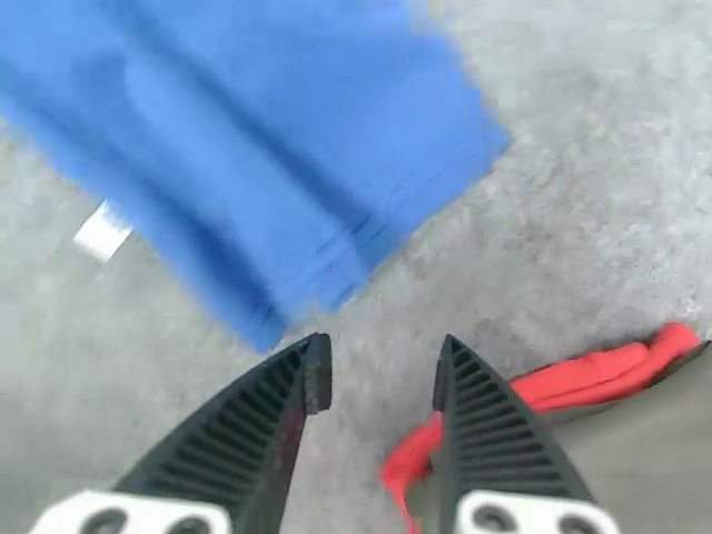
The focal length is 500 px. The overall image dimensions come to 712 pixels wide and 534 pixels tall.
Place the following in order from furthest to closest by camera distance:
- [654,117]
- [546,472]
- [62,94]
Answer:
[654,117] → [62,94] → [546,472]

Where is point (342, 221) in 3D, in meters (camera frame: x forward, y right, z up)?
(0.215, -0.011, 0.020)

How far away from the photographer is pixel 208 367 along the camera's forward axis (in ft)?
0.72

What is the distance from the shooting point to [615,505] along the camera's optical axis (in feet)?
0.82

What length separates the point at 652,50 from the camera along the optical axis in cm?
22.6

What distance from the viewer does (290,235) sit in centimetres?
21.2

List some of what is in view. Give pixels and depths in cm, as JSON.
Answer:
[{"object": "white tag", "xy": [104, 230], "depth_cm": 19.6}, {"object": "blue shirt", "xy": [246, 146], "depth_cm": 19.8}, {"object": "red shirt", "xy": [556, 389], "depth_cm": 24.8}]

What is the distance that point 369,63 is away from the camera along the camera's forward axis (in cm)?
20.1

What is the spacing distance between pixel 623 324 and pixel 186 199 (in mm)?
226

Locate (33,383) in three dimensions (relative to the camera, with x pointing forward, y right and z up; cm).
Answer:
(20.2, -13.4, -4.7)

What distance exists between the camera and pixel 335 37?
19.5 centimetres

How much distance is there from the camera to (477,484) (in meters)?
0.08

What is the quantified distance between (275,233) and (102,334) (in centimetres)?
8.1

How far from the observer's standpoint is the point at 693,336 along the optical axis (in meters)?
0.26

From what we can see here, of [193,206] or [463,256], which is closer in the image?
[193,206]

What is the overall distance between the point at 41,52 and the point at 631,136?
0.807 ft

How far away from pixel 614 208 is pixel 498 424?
0.19m

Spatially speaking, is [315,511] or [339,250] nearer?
[339,250]
